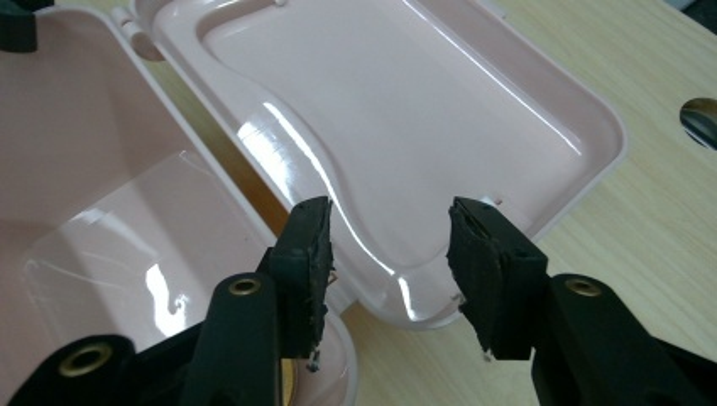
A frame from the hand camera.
farther item, the spot at column 599, row 153 vs the spot at column 215, row 379: the spot at column 599, row 153
the spot at column 408, row 137 distance from viewpoint: 0.19 m
shallower of the spot at column 17, row 22 and the spot at column 472, row 78: the spot at column 17, row 22
the spot at column 388, row 48 observed depth: 0.21 m
the spot at column 426, row 285 depth value: 0.14 m
